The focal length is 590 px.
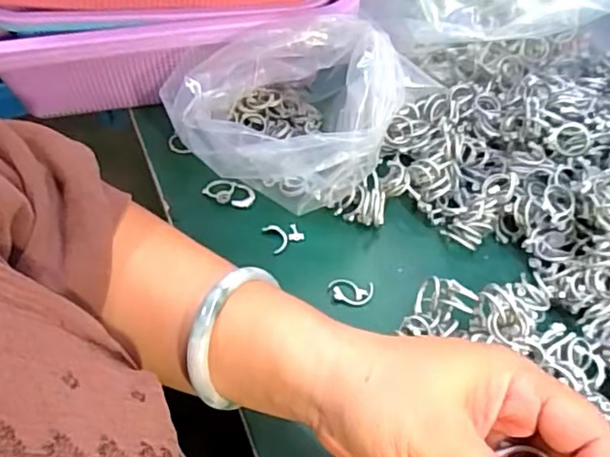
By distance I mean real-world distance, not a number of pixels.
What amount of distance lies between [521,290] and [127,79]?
0.32m

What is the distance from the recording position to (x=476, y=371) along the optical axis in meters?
0.22

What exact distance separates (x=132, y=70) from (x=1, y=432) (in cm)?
33.5

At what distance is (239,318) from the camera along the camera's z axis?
0.26 m

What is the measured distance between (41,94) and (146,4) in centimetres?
10.7

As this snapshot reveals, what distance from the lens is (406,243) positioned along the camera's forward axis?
1.397 ft

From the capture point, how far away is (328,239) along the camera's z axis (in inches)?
16.62

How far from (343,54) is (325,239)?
5.40 inches

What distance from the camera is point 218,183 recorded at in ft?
1.46

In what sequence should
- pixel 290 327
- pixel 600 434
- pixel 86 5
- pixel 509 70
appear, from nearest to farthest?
pixel 600 434
pixel 290 327
pixel 86 5
pixel 509 70

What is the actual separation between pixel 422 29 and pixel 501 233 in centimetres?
16.4

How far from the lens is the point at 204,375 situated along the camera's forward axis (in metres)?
0.26

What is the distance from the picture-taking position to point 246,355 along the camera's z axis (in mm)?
251

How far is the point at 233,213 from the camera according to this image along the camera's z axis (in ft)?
1.43

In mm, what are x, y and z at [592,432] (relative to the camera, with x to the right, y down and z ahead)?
(101, 72, 211)

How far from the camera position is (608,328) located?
0.35m

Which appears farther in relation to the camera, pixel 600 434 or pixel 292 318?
pixel 292 318

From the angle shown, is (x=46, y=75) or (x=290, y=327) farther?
(x=46, y=75)

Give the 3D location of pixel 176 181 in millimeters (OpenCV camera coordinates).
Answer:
(-100, -37, 456)

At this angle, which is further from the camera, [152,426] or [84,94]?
[84,94]

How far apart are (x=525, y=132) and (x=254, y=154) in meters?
0.20

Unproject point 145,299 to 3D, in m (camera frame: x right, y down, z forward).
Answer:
(-0.076, 0.034, 0.278)

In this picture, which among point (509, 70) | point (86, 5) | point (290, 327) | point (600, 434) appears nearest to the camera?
point (600, 434)
